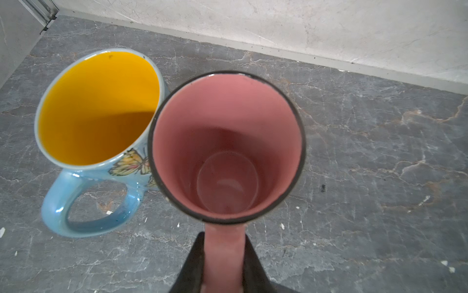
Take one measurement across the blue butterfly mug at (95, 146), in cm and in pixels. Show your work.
Real size ≈ 13.1 cm
Edges: (84, 236), (109, 49)
Apparent size = √((109 - 84)² + (236 - 49)²) = 189 px
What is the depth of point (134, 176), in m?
0.124
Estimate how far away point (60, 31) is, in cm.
30.3
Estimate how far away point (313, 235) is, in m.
0.181
